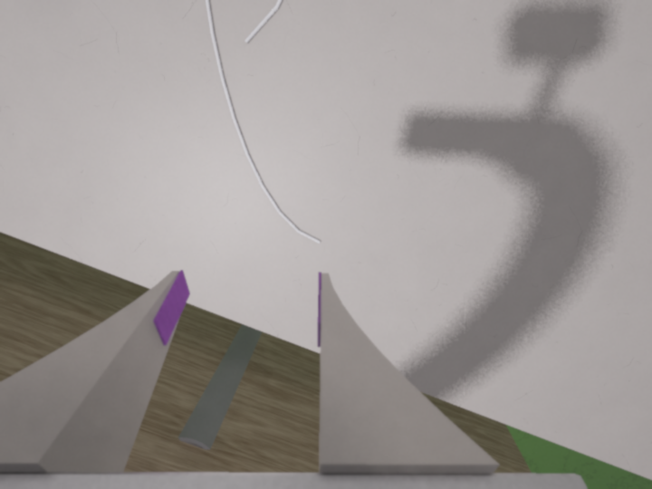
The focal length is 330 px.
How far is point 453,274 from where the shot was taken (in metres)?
0.39

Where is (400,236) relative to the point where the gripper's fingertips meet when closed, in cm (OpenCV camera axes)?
(10.8, -2.0, 27.8)

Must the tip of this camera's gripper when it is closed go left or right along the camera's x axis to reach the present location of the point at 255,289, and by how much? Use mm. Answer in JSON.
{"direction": "left", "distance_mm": 66}

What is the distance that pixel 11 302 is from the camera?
578mm

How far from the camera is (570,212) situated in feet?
1.17

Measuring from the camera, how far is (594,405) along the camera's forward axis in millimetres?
432

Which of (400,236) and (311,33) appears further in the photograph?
(400,236)

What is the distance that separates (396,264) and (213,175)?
234 millimetres

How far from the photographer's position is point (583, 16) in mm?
299

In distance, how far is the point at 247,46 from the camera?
326mm

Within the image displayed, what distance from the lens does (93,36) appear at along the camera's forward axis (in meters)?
0.33

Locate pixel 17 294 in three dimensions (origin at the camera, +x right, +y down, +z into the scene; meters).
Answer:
(-0.560, 0.091, 0.597)

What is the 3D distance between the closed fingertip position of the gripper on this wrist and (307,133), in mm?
280

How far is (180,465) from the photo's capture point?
1.466 feet

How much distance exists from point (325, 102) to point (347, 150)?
0.05 meters

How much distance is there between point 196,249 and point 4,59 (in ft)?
0.90

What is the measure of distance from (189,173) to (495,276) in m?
0.37

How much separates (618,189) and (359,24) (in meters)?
0.32

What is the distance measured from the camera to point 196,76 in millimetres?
338

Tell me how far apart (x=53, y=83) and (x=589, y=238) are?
23.77 inches

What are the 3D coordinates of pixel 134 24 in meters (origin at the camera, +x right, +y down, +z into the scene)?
(-0.190, -0.218, 0.326)

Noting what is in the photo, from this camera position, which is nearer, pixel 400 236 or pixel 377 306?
pixel 400 236

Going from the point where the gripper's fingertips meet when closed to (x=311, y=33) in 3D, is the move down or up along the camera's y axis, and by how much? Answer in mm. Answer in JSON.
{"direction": "up", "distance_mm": 216}

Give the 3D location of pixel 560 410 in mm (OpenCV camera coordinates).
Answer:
(312, 222, 439)
